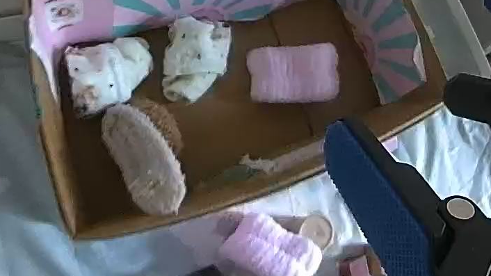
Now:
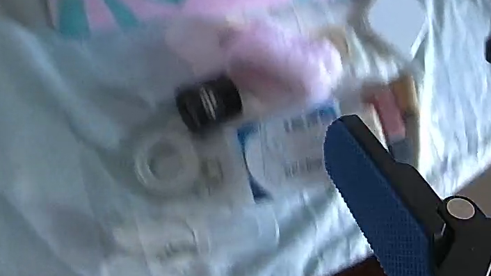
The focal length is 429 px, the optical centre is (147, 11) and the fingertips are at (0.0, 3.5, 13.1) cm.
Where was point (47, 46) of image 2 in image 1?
[67, 243]
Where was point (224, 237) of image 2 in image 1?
out of view
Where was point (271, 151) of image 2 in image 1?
out of view
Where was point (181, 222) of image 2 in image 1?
out of view
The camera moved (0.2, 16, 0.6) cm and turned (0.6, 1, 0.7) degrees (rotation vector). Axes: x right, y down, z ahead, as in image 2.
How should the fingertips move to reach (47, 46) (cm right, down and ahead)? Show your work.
In image 1: (67, 243)
Lens distortion: too large to triangulate
Depth ~ 29.1 cm
Right of the camera ~ -6.9 cm
Down from the camera ~ 2.5 cm
Offset = (right, down, depth) - fingertips = (-6.9, 2.5, 29.1) - (0.0, 3.5, 13.1) = (-6.9, -1.0, 16.0) cm
Would the fingertips close on that exact spot? no
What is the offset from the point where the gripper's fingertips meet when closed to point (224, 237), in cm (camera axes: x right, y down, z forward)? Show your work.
In image 1: out of view, so can't triangulate
Depth ~ 24.6 cm
Right of the camera ~ 4.9 cm
Down from the camera ~ 14.6 cm
Offset = (right, down, depth) - fingertips = (4.9, 14.6, 24.6) - (0.0, 3.5, 13.1) = (4.9, 11.1, 11.5) cm
Would the fingertips close on that exact spot? no
